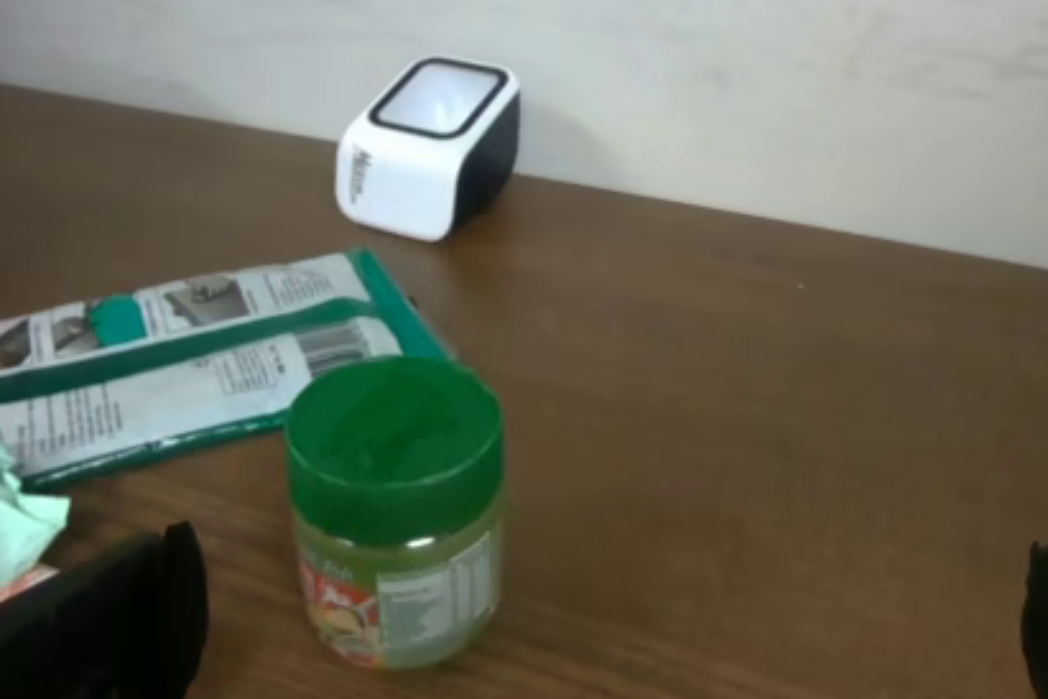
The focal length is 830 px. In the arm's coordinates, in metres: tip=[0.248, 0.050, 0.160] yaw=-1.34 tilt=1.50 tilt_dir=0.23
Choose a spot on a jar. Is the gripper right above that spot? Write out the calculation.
Jar: pixel (393, 516)
Where the gripper would land: below the picture
Error right in the picture ≈ -0.052 m
Error up in the picture ≈ 0.109 m
Picture right, in the arm's axes = (cos(yaw), sin(yaw)) = (cos(-1.34), sin(-1.34)) = (0.229, -0.973)
Picture up, in the arm's axes = (-sin(yaw), cos(yaw)) = (0.973, 0.229)
Move = error right · picture right + error up · picture up = -0.052 · (0.229, -0.973) + 0.109 · (0.973, 0.229) = (0.094, 0.076) m
Goal = tip + move = (0.248, 0.050) + (0.094, 0.076) = (0.342, 0.126) m
Distance to move = √(0.094² + 0.076²) = 0.121 m
Lined up (within 0.02 m)? 0.121 ≥ 0.02, so no
